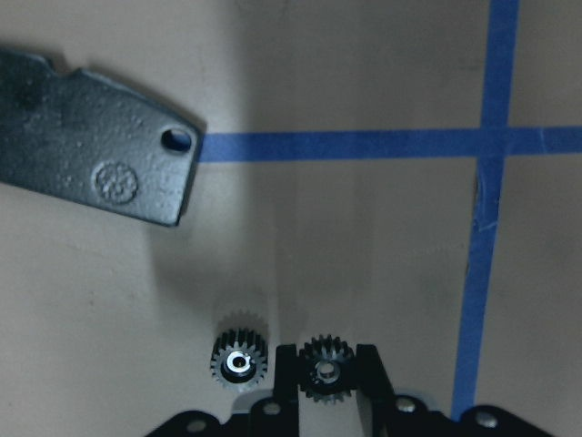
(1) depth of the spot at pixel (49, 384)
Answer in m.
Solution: about 0.162 m
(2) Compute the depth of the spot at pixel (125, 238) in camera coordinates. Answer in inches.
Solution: about 5.8 in
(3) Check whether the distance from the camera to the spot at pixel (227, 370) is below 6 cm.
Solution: no
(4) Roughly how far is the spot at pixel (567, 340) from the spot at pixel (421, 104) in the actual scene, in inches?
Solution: about 4.8 in
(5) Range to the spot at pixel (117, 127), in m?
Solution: about 0.130 m
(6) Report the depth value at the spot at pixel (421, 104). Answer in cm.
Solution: about 14.4 cm
